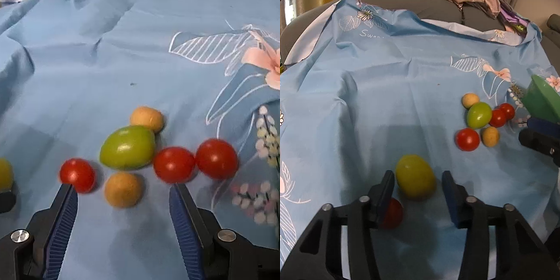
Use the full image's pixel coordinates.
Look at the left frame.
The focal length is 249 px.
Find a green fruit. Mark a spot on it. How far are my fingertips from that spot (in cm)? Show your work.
Where the fingertips would meet: at (127, 193), depth ≈ 12.9 cm
Green fruit: at (127, 153), depth ≈ 18.1 cm
Forward = object depth - fingertip depth = 18.1 - 12.9 = 5.2 cm
Right of the fingertips ≈ 0.0 cm
Down from the fingertips ≈ -1.5 cm
Total distance = sqrt(forward^2 + right^2 + down^2) = sqrt(5.2^2 + 0.0^2 + (-1.5)^2) = 5.4 cm
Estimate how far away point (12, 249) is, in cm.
6.7
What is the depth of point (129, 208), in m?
0.175
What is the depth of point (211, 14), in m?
0.323
